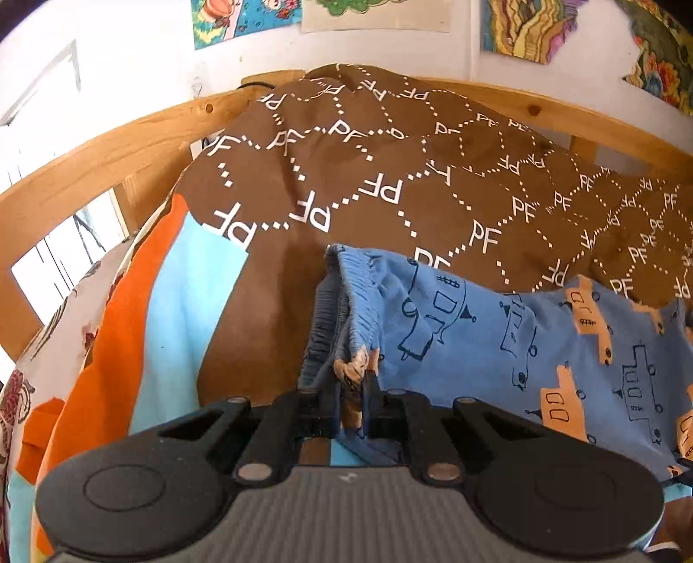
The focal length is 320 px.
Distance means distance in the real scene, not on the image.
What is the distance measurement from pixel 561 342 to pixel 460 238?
12.7 centimetres

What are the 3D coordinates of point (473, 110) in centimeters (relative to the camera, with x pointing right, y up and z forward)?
(16.7, 25.4, 35.5)

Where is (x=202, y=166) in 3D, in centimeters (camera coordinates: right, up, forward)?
(-9.9, 8.8, 18.5)

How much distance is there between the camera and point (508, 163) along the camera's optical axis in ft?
1.13

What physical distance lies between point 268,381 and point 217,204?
0.360ft

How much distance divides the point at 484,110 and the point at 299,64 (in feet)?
1.14

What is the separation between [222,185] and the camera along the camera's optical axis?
7.29 inches

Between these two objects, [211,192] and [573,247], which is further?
[573,247]

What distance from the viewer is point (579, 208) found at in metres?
0.35

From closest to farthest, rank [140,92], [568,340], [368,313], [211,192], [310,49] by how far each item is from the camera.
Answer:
[368,313]
[211,192]
[568,340]
[310,49]
[140,92]

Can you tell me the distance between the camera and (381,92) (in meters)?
0.31

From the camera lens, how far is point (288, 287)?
188mm

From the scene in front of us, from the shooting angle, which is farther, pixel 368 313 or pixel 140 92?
pixel 140 92

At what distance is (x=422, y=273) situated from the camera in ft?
0.63

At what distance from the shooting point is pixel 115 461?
0.167ft

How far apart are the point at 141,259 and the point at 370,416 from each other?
0.428 feet

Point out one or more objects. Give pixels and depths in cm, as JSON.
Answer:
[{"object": "brown blanket", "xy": [390, 182], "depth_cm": 25.0}]

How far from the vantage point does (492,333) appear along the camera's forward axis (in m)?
0.20
